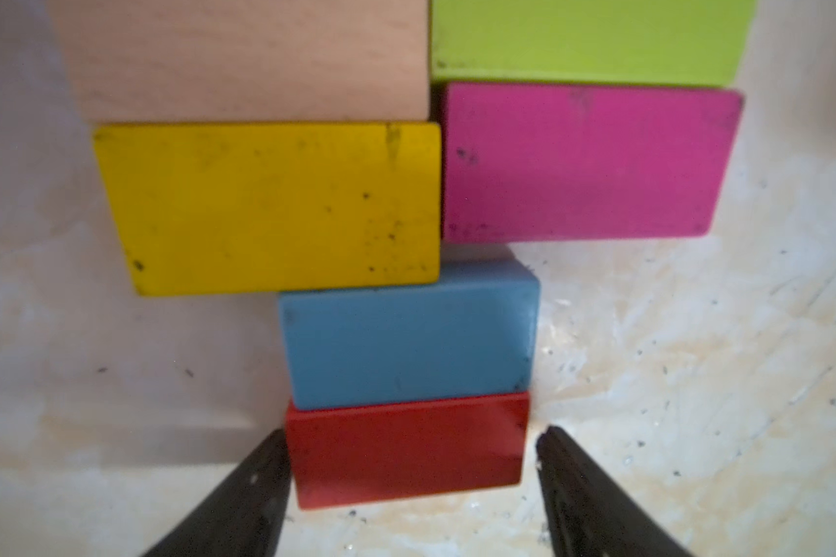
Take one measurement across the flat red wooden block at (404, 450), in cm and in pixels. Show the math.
Physical size ≈ 6.0 cm
Edges: (290, 456), (524, 445)
Size in the image = √((524 - 290)² + (456 - 445)²) = 234 px
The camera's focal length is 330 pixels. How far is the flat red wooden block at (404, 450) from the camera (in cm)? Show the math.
Depth = focal length · physical size / size in the image = 330 · 6.0 / 234 = 8.5 cm
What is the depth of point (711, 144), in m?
0.067
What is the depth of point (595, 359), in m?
0.100
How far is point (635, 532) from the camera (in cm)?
6.1
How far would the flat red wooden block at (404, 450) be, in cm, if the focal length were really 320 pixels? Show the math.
Depth = focal length · physical size / size in the image = 320 · 6.0 / 234 = 8.2 cm
